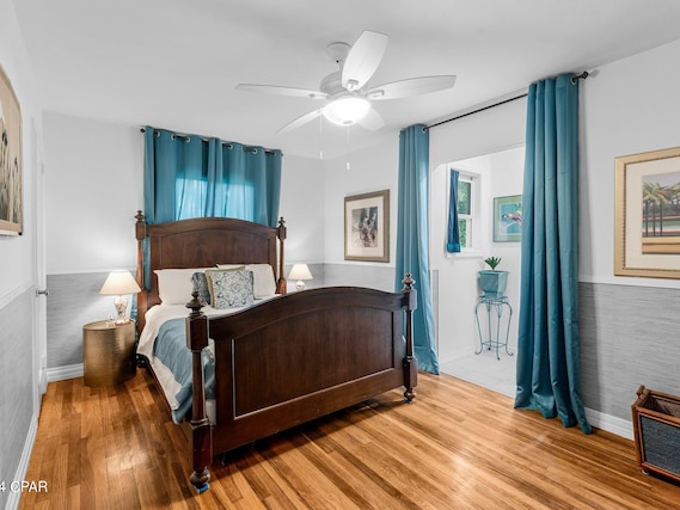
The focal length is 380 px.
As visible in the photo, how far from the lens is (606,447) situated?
2.37 m

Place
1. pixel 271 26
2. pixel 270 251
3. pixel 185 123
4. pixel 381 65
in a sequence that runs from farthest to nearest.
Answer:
1. pixel 270 251
2. pixel 185 123
3. pixel 381 65
4. pixel 271 26

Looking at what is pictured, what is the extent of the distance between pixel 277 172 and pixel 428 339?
2715 millimetres

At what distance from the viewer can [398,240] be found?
397 centimetres

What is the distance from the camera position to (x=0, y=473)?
1.57 m

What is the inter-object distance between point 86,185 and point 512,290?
4651 mm

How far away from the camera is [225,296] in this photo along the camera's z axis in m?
3.53

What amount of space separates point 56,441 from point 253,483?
143 centimetres

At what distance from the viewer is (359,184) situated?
4.78 meters

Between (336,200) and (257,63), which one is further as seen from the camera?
(336,200)

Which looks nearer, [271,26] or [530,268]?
[271,26]

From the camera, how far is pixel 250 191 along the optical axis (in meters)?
4.59

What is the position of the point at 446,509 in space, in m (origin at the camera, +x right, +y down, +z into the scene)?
(0.52, 1.24, 1.83)

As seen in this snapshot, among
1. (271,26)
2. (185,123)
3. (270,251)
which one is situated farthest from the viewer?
(270,251)

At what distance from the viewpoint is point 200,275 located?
12.4 feet

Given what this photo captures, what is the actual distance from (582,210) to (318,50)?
2131mm

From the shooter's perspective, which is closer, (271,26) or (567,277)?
(271,26)

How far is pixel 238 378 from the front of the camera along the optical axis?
219cm

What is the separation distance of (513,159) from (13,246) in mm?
4478

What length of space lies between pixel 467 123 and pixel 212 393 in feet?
9.93

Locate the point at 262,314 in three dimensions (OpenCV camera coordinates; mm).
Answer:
(-464, 357, 2259)

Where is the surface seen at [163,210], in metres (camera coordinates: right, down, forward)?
(-1.85, -0.46, 3.97)

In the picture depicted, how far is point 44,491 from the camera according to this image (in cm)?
198
